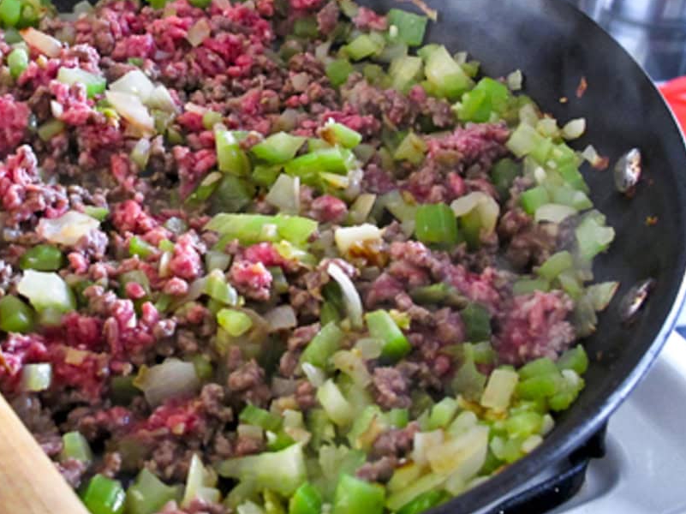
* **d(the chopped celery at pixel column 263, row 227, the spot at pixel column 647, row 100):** 14 cm.
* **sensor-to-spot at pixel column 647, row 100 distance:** 54 cm.
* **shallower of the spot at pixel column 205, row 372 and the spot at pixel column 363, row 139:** The spot at pixel column 205, row 372.
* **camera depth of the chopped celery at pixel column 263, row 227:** 56 cm.
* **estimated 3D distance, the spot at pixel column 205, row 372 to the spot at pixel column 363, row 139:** 14 cm.
